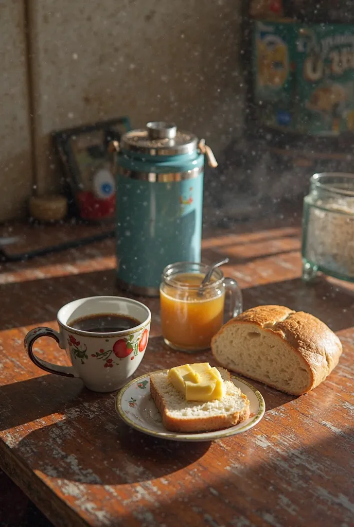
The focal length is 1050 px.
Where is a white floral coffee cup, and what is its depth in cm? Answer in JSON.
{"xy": [96, 348], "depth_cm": 109.3}
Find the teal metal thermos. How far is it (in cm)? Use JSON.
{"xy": [158, 204], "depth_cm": 134.6}
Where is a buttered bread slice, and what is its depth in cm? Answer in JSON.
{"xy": [198, 410], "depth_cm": 104.7}
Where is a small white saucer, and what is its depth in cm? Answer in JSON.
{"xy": [152, 420], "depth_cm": 105.9}
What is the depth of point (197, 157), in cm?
136.7
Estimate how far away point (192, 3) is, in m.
1.78
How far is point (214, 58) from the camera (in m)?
1.87
